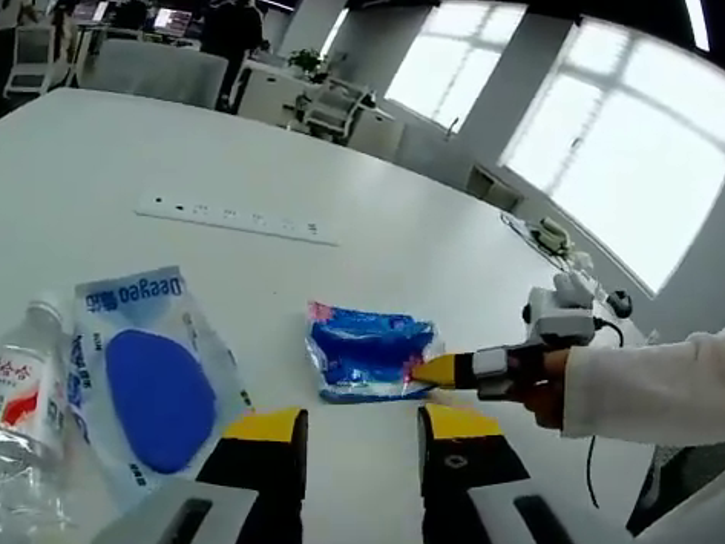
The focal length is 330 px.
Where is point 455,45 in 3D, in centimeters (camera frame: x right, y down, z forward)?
(111.0, -268.6, 304.4)

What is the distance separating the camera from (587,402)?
0.691 ft

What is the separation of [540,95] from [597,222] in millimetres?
1231

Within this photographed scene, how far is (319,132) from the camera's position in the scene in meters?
3.10

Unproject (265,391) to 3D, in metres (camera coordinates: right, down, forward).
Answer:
(-0.076, 0.095, 0.236)

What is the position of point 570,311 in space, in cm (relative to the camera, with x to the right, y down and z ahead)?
(19.5, 3.8, 25.7)

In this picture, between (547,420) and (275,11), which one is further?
(275,11)

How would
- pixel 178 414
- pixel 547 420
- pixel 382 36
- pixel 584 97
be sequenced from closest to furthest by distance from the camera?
pixel 178 414 < pixel 547 420 < pixel 584 97 < pixel 382 36

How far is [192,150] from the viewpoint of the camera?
51.2 cm

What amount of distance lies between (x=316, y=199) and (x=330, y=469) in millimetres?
458

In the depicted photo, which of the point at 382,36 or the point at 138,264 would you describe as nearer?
the point at 138,264

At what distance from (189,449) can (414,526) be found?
170mm

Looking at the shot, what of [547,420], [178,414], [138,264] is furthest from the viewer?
[138,264]

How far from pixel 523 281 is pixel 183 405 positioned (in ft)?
2.58

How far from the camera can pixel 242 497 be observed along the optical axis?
0.06m

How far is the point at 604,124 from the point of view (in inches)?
69.03

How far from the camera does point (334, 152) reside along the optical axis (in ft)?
2.94

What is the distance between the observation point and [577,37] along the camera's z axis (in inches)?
71.62

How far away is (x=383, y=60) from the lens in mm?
4120

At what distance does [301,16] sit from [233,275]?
19.102ft

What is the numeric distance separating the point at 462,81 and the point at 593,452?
363.1 cm

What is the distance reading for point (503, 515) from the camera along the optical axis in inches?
1.86

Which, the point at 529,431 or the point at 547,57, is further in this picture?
the point at 547,57
